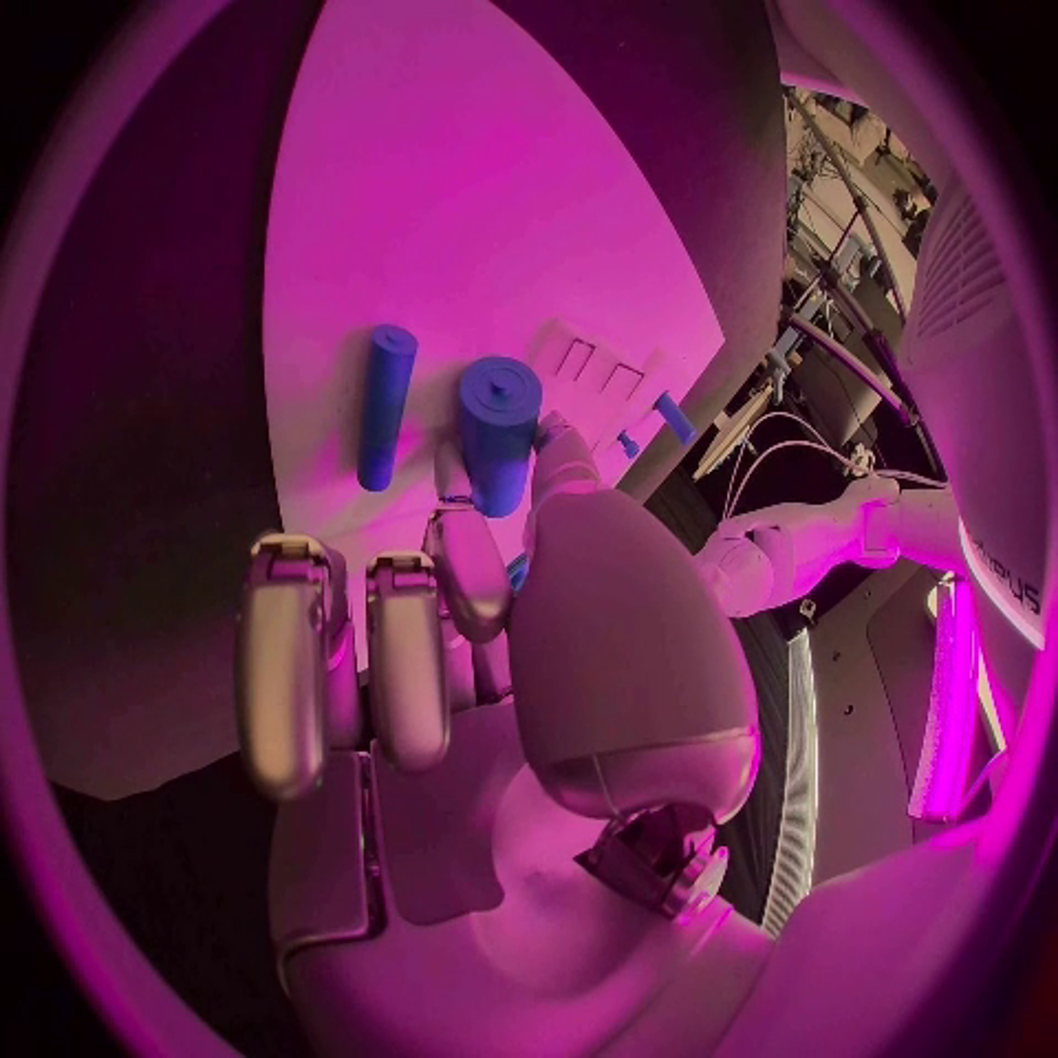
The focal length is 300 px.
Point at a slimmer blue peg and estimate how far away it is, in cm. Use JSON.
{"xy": [384, 402], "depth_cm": 8.2}
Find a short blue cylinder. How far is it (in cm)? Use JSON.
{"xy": [501, 430], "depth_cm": 10.5}
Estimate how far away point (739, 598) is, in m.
0.328
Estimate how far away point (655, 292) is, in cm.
14.4
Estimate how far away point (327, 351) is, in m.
0.071
